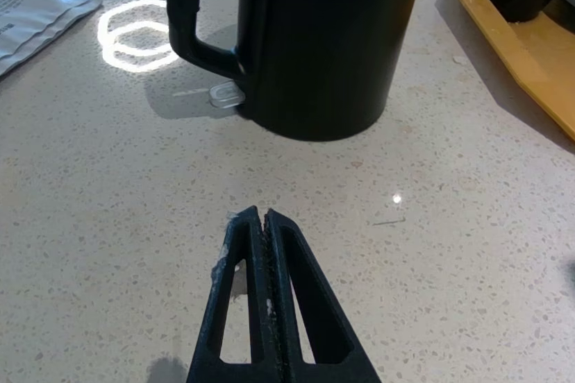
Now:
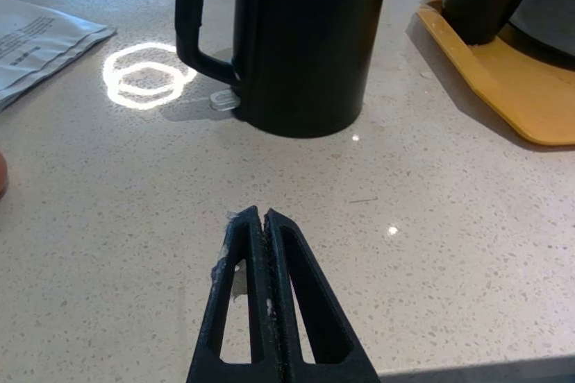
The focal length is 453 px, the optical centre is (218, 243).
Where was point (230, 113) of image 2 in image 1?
[233, 110]
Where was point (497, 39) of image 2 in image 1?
[542, 15]
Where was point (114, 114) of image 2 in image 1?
[99, 110]
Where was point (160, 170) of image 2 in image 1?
[151, 182]
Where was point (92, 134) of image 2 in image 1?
[72, 136]
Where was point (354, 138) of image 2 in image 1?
[377, 141]
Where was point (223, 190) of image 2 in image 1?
[225, 208]
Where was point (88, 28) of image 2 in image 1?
[69, 1]
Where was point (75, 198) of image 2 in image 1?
[52, 219]
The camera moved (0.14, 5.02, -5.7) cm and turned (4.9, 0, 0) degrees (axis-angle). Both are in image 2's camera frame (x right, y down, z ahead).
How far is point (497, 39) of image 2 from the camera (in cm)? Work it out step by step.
Same point in image 1: (542, 15)
Lens distortion: too large to triangulate
Depth ≈ 55.5 cm
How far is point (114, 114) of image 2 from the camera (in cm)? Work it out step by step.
Same point in image 1: (99, 110)
Lens distortion: small
Corrected for the turn = (99, 110) rotated by (-4.9, 0, 0) degrees = (101, 151)
Parallax in y = 151 - 114 = 37 px
Pixels from centre = 151 - 243 = -92 px
Depth = (focal length × move down - pixels from centre × move ahead) / parallax = (453 × 5.02 - (-92) × (-5.7)) / 37 = (2274.06 - 524.4) / 37 = 1749.66 / 37 = 47.3 cm
